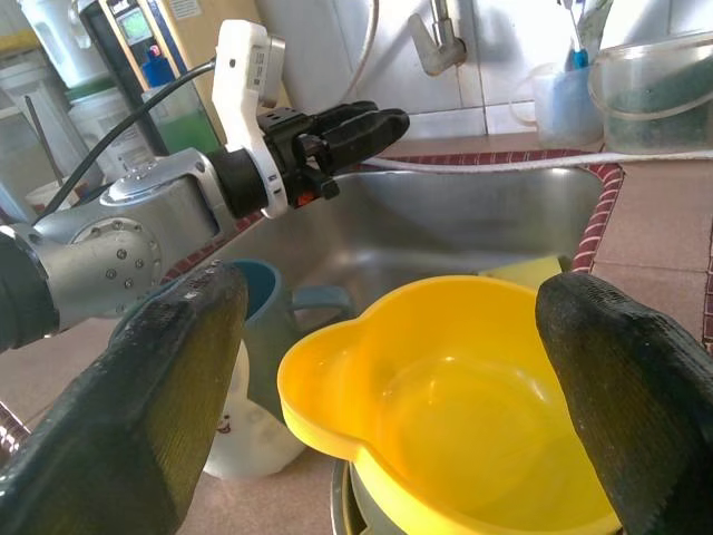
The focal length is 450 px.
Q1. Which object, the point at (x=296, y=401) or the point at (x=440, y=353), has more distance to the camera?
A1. point at (x=440, y=353)

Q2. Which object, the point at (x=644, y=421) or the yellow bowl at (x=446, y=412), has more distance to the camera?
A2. yellow bowl at (x=446, y=412)

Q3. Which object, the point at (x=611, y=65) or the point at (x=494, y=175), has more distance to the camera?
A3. point at (x=494, y=175)

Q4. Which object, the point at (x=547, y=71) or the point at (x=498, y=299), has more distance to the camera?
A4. point at (x=547, y=71)

